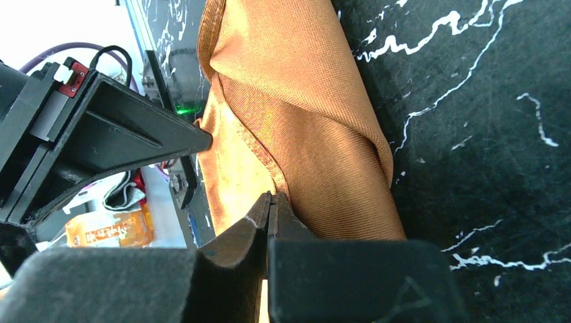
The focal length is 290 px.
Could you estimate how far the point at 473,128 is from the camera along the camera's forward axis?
0.074 metres

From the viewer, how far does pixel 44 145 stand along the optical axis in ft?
0.524

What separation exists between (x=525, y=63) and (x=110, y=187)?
27.27 inches

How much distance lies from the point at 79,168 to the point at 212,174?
0.079m

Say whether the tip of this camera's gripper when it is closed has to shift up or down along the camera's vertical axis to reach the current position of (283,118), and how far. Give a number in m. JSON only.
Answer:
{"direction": "up", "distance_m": 0.038}

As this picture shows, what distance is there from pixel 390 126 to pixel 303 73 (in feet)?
0.119

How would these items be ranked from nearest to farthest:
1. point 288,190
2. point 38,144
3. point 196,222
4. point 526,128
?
point 526,128, point 288,190, point 38,144, point 196,222

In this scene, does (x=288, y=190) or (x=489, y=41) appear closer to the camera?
(x=489, y=41)

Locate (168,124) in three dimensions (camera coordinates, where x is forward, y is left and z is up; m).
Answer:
(0.195, 0.079, 0.027)

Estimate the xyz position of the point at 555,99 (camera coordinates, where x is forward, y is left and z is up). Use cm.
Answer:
(6.1, -5.6, 1.4)

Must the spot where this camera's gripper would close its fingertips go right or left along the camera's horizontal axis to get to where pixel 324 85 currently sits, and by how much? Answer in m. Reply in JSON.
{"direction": "right", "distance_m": 0.021}

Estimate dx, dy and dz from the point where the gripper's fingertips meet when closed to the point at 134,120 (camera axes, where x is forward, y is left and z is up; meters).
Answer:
(0.037, 0.089, 0.046)

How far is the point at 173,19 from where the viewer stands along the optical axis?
266 millimetres

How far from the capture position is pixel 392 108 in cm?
9.3

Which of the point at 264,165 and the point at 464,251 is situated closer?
the point at 464,251

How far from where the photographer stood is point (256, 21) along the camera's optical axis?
120 millimetres

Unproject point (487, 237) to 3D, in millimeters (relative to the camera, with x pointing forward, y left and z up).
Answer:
(76, -53, -19)

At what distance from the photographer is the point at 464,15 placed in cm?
7.2

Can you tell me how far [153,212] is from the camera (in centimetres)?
58.2

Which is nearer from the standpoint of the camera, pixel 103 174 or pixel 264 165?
pixel 264 165

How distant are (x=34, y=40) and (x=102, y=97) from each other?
460 millimetres

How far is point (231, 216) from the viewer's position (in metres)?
0.188

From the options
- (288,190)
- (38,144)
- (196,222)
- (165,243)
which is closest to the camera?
(288,190)

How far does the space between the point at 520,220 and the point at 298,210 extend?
0.080 meters

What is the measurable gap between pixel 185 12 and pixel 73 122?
5.15 inches

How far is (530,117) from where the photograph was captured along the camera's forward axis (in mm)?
64

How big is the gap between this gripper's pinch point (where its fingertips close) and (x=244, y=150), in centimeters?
3.3
